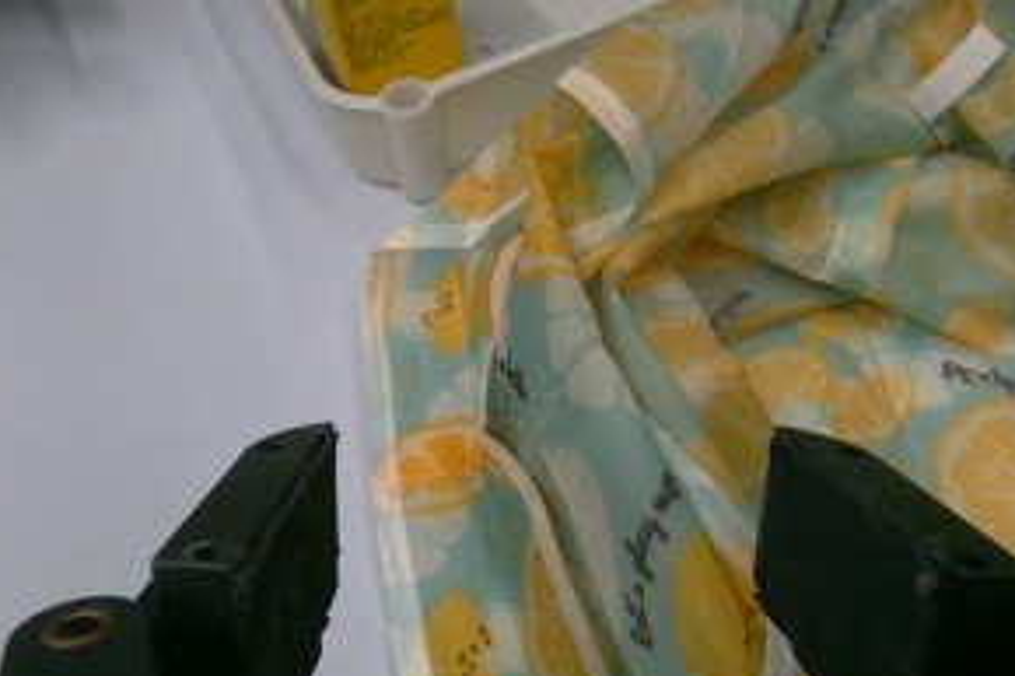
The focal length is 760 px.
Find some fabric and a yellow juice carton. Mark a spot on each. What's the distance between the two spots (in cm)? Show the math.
Fabric: pixel (838, 218), depth ≈ 20.3 cm
Yellow juice carton: pixel (390, 40), depth ≈ 24.6 cm
Difference in the image plane ≈ 14.3 cm
Depth difference = 24.6 − 20.3 = 4.3 cm
Straight-line distance = √(difference in the image plane² + depth difference²) = √(14.3² + 4.3²) = 14.9 cm
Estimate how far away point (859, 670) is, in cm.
7.7
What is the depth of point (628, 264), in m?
0.174
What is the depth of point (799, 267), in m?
0.206
